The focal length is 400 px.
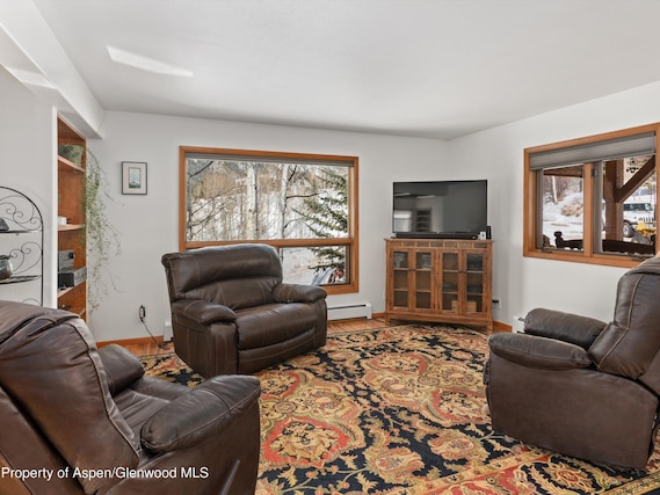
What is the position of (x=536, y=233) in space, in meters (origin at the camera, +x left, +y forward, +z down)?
(-2.34, 4.61, -0.16)

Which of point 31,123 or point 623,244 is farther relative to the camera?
point 623,244

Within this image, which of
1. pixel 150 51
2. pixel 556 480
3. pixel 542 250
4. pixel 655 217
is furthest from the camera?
pixel 542 250

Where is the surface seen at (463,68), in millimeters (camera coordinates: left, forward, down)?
(-999, 3038, -1339)

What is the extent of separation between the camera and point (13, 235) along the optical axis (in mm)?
2722

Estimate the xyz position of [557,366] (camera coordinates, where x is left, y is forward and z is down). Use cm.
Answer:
(-116, 207, 61)

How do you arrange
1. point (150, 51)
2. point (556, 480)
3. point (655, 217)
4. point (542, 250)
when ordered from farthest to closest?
1. point (542, 250)
2. point (655, 217)
3. point (150, 51)
4. point (556, 480)

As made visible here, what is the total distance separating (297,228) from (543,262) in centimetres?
284

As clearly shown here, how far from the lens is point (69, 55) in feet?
9.08

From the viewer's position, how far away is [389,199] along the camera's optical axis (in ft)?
17.9

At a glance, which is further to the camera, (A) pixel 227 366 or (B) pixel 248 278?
(B) pixel 248 278

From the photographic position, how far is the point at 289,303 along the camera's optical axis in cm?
395

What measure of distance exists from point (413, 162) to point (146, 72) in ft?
11.7

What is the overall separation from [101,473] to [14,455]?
213mm

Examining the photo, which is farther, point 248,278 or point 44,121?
point 248,278

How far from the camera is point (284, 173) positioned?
198 inches

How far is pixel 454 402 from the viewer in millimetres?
2837

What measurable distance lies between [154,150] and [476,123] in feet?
11.9

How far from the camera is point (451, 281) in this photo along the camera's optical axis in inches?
190

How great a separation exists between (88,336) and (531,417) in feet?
7.18

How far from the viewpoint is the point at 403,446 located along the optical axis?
7.53 feet

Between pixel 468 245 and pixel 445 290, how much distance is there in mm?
595

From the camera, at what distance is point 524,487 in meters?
1.93
